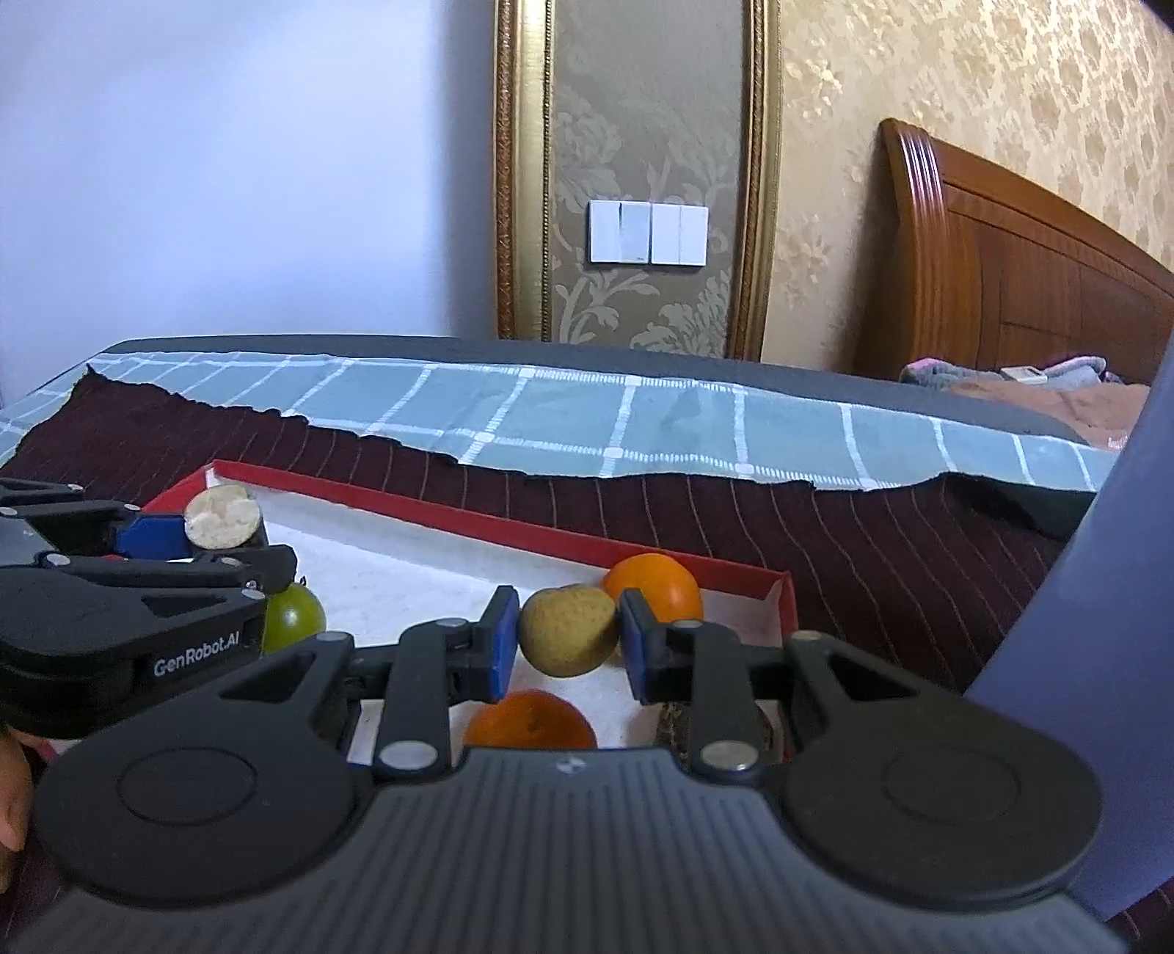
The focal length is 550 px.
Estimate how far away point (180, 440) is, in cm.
36.9
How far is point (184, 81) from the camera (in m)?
0.579
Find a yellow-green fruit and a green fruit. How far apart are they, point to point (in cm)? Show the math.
Yellow-green fruit: at (569, 624), depth ≈ 12.8 cm
Green fruit: at (295, 614), depth ≈ 19.0 cm
Gap in the image plane ≈ 11.0 cm
Depth gap = 19.0 − 12.8 = 6.2 cm
Total distance = √(gap in the image plane² + depth gap²) = √(11.0² + 6.2²) = 12.6 cm
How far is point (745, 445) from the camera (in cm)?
37.9
